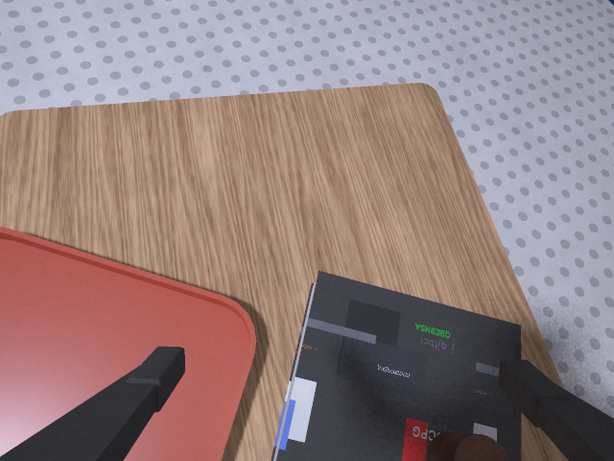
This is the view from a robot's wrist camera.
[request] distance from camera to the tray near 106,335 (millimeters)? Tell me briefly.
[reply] Along the camera's viewing axis, the tray near 106,335 is 281 millimeters out.
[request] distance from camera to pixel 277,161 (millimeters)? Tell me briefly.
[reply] Along the camera's viewing axis, pixel 277,161 is 361 millimeters out.
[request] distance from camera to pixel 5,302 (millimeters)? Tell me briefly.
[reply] Along the camera's viewing axis, pixel 5,302 is 279 millimeters out.
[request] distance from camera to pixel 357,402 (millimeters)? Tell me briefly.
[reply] Along the camera's viewing axis, pixel 357,402 is 262 millimeters out.
